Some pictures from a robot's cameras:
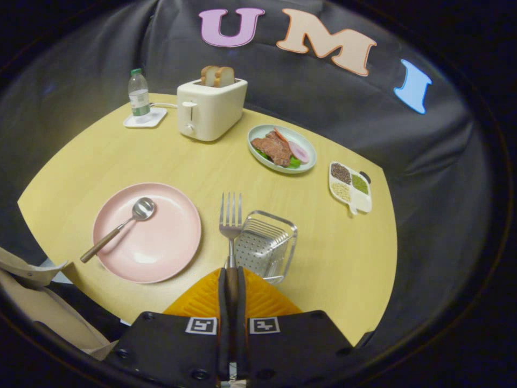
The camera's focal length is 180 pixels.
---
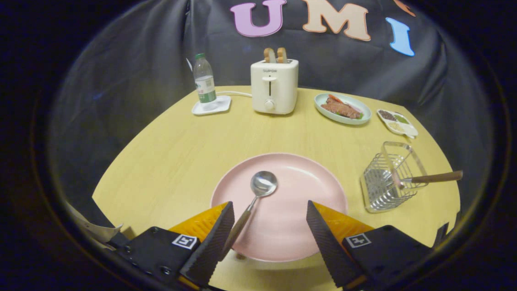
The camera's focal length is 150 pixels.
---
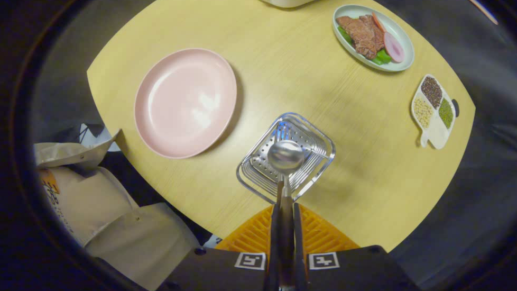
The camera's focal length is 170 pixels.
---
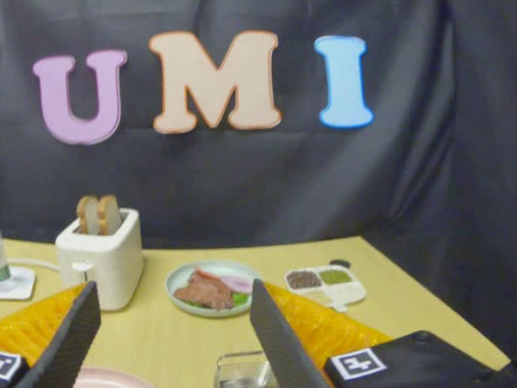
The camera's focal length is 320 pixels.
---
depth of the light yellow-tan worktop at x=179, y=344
460 mm
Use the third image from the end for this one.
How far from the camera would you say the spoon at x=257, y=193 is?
233 mm
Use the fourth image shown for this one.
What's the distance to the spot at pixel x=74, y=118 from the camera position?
737 mm
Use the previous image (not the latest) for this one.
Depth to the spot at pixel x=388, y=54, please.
214 mm
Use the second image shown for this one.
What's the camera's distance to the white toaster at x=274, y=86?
366 mm
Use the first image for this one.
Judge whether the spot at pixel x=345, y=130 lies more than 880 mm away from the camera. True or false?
false
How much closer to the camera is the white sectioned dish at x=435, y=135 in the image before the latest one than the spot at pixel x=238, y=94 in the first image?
174 mm
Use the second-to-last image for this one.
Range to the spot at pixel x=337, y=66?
259 mm
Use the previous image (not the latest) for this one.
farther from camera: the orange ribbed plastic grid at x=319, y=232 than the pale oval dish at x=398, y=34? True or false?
false
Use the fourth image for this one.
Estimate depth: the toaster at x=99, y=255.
467 mm
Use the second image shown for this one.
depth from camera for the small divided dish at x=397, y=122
352 mm
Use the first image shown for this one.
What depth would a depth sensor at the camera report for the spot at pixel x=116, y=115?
450 mm
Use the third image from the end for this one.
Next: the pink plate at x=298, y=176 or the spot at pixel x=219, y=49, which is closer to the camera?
the pink plate at x=298, y=176
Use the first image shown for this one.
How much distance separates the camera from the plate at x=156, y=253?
248 mm
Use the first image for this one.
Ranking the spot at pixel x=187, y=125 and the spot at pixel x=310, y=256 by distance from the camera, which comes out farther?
the spot at pixel x=187, y=125
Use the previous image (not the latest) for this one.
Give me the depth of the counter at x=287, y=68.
271 mm
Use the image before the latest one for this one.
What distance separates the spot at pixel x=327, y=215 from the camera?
284 mm
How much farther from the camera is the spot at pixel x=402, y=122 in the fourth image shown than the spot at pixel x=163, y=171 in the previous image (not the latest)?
541 mm
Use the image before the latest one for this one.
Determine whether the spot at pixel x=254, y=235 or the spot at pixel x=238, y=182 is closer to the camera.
the spot at pixel x=254, y=235
